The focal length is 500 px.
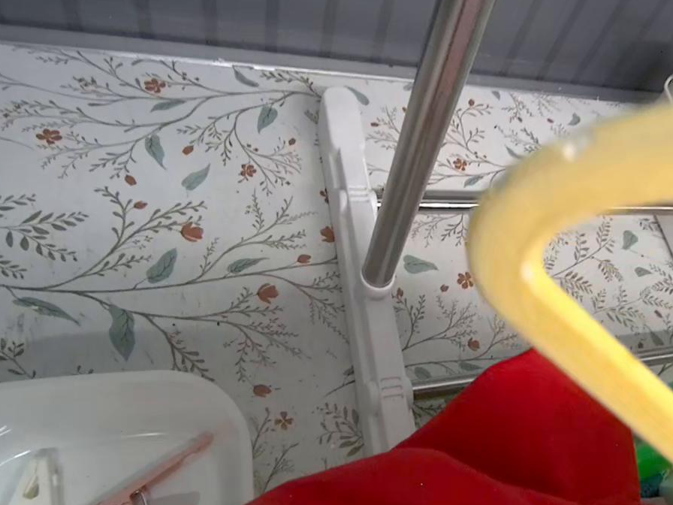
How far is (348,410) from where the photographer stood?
1.222 feet

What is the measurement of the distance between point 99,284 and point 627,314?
0.451 meters

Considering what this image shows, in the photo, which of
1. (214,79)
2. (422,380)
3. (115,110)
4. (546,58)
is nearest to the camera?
(422,380)

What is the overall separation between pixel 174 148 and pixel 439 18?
0.312 m

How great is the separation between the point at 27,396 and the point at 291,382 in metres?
0.148

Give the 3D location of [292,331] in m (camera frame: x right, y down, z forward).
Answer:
(-0.030, 0.058, 0.401)

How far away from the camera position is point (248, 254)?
0.430 metres

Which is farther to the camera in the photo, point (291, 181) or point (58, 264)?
point (291, 181)

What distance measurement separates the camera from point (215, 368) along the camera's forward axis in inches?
14.94

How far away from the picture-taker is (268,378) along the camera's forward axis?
1.245 ft

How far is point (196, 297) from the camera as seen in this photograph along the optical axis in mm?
405

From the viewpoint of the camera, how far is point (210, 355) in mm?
384

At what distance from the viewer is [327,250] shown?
44.1 centimetres

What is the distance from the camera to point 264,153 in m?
0.484

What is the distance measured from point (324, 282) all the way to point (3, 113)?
0.267 m

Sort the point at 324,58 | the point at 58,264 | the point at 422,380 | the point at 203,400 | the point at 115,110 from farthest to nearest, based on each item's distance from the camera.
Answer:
the point at 324,58 → the point at 115,110 → the point at 58,264 → the point at 422,380 → the point at 203,400

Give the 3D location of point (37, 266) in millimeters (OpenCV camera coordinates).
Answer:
(-195, 12, 404)

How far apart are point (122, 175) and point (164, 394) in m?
0.199

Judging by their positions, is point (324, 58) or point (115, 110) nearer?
point (115, 110)

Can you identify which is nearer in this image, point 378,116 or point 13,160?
point 13,160

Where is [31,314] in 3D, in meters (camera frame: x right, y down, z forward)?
(-0.192, 0.041, 0.385)

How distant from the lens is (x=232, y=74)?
52.5 cm

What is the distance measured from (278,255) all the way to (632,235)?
1.236ft
